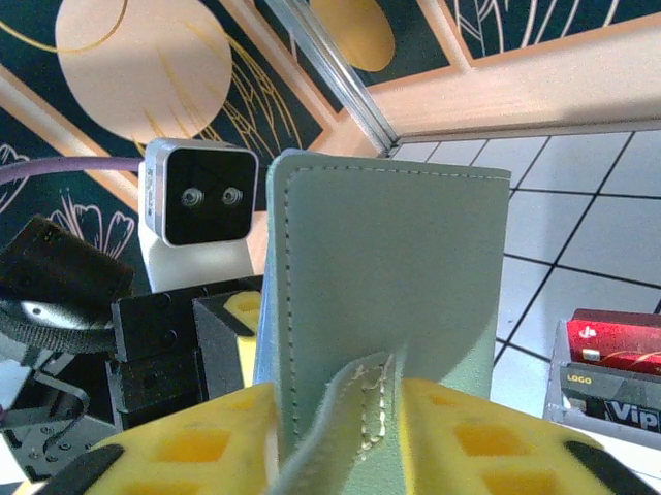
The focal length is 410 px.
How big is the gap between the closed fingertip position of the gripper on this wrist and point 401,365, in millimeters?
17

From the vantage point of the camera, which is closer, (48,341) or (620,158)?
(48,341)

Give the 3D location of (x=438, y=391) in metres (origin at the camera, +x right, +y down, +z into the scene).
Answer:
(0.022, 0.028, 0.082)

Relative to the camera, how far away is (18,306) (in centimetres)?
19.2

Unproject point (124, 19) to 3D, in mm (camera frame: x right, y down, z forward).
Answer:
(-308, -349, 604)

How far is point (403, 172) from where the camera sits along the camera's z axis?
9.2cm

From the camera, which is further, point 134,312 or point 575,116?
point 575,116

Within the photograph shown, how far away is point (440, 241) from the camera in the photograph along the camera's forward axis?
10.1cm

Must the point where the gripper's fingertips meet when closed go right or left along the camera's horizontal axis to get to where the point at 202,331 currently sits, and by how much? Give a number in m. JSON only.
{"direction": "left", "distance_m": 0.049}

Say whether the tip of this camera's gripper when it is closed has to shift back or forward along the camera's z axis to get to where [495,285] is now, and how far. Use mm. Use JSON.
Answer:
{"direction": "forward", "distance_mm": 24}

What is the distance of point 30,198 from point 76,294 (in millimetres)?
492

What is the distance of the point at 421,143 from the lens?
2.480ft

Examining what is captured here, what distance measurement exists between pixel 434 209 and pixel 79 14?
27.31 inches

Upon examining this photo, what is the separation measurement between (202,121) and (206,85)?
0.060 m

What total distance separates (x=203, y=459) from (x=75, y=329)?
17.0 centimetres

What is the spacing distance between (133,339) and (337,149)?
0.729 metres

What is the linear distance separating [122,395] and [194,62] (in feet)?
2.122

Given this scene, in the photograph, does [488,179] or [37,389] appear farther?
[37,389]

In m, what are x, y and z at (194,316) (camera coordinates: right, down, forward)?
(-0.052, 0.025, 0.157)

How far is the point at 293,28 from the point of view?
731 mm

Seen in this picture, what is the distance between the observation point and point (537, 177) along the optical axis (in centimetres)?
51.9

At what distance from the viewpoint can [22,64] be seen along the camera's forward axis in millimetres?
552

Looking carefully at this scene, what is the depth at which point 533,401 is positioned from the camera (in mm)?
356

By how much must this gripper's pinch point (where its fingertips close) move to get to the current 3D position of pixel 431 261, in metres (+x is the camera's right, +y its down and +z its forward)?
(0.023, -0.032, 0.008)

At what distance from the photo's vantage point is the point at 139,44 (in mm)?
621

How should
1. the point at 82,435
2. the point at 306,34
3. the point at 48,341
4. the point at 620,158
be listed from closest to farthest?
the point at 48,341 < the point at 82,435 < the point at 620,158 < the point at 306,34

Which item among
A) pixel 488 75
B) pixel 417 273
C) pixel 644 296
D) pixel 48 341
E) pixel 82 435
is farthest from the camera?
pixel 488 75
